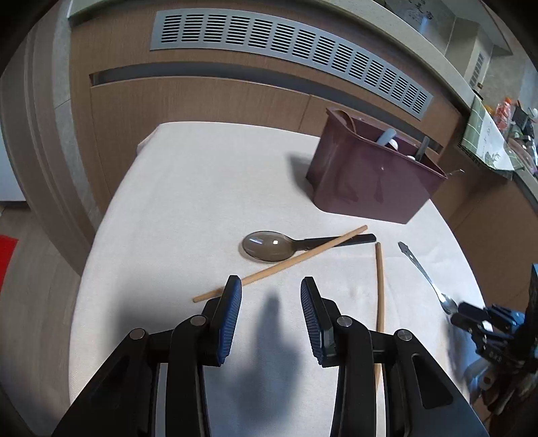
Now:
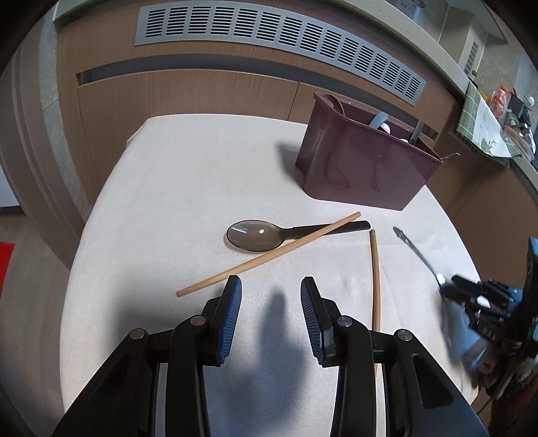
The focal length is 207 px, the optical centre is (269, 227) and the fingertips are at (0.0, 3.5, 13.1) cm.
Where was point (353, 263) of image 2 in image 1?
[359, 274]
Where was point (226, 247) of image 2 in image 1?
[241, 256]
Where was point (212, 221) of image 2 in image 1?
[227, 230]
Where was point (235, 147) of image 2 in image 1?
[248, 157]
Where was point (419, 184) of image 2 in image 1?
[423, 198]
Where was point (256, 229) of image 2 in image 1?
[270, 240]
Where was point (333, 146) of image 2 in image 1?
[344, 161]
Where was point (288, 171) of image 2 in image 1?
[299, 183]
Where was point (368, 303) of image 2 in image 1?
[373, 312]
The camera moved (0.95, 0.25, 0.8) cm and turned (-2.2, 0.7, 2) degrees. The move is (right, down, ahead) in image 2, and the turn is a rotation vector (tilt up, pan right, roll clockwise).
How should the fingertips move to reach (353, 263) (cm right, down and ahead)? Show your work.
Match in image 1: (359, 274)
Lens distortion: small
Corrected for the turn = (359, 274) rotated by (2.2, -0.7, -2) degrees = (357, 262)
Disparity in x = 357 − 353 = 4 px, too small to triangulate
Depth by eye ≈ 19.1 cm
Right of the camera ≈ 8.2 cm
Down from the camera ≈ 3.5 cm
From the fingertips = (right, down, depth) − fingertips = (8.2, 3.5, 19.1) − (0.0, 3.5, 13.1) = (8.2, 0.0, 6.0) cm
Would the fingertips close on that exact spot? no
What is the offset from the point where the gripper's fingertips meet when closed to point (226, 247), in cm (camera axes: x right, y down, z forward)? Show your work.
Match in image 1: (241, 256)
Lens distortion: too large to triangulate
Depth by eye ≈ 17.1 cm
Right of the camera = (x − centre x) × depth / focal length = (226 − 269) × 17.1 / 207 = -3.6 cm
Down from the camera = (y − centre y) × depth / focal length = (247 − 227) × 17.1 / 207 = 1.7 cm
From the fingertips = (right, down, depth) − fingertips = (-3.6, 1.7, 17.1) − (0.0, 3.5, 13.1) = (-3.6, -1.8, 4.0) cm
Would the fingertips close on that exact spot? no
